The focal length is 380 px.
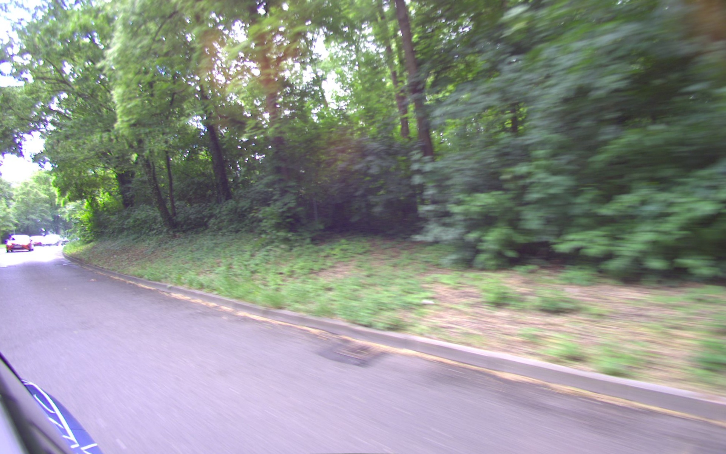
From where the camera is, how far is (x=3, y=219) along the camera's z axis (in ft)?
178

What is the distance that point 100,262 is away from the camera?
15.8 m

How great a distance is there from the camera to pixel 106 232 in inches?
961

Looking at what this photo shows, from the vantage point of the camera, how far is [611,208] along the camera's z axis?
5293 millimetres

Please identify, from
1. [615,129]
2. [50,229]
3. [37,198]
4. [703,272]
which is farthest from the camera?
[50,229]

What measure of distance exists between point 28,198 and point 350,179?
73.1 metres

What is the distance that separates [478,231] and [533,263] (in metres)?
1.03

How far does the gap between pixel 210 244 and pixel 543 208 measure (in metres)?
11.4

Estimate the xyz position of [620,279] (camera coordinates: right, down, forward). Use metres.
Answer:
(3.60, 0.72, 5.16)

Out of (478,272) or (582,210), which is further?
(478,272)

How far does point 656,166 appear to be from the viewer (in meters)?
5.29

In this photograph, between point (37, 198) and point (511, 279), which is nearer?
point (511, 279)

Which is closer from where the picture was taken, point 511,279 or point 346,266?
point 511,279

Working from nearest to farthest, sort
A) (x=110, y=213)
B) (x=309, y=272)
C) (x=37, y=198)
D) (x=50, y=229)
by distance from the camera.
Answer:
(x=309, y=272), (x=110, y=213), (x=37, y=198), (x=50, y=229)

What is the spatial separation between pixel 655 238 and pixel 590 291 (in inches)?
41.7

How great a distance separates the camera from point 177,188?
23.2 metres

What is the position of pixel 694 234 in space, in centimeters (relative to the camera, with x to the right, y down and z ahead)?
(415, 11, 465)

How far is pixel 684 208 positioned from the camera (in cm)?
469

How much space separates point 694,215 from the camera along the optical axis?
4.81 meters

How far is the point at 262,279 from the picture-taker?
8.65 m

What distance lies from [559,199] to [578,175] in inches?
46.1

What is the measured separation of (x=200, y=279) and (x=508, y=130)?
293 inches

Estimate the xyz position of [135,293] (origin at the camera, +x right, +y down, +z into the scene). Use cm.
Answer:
(-531, 157, 905)
